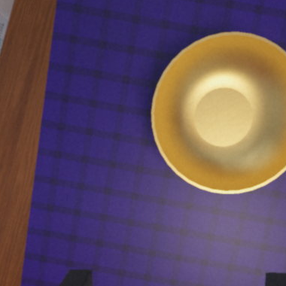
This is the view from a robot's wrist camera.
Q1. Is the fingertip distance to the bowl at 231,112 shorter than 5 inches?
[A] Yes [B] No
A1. [B]

